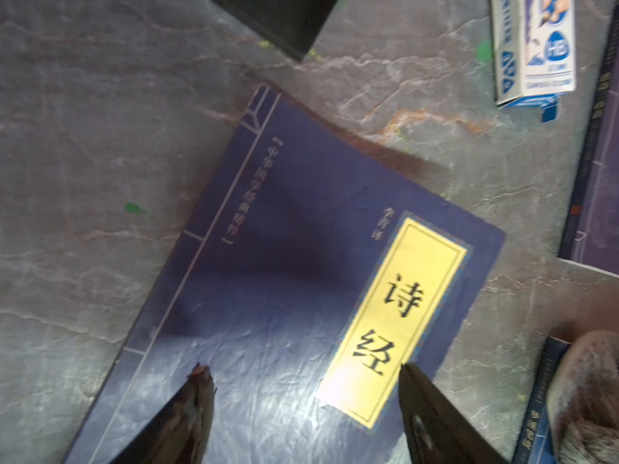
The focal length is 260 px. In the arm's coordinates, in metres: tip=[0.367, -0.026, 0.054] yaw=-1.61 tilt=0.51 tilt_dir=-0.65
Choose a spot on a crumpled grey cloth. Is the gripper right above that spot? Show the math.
Crumpled grey cloth: at (612, 393)
Going straight down, the gripper lands at: (290, 346)
Gap right in the image ≈ 0.245 m
Gap up in the image ≈ -0.068 m
Image right, in the arm's axes = (cos(yaw), sin(yaw)) = (cos(-1.61), sin(-1.61)) = (-0.039, -0.999)
Image up, in the arm's axes = (-sin(yaw), cos(yaw)) = (0.999, -0.039)
Move = gap right · image right + gap up · image up = 0.245 · (-0.039, -0.999) + (-0.068) · (0.999, -0.039) = (-0.077, -0.242) m
Goal = tip + move = (0.367, -0.026) + (-0.077, -0.242) = (0.290, -0.268) m
Length of the move = √((-0.077)² + (-0.242)²) = 0.254 m
Lined up (within 0.02 m)? 0.254 ≥ 0.02, so no
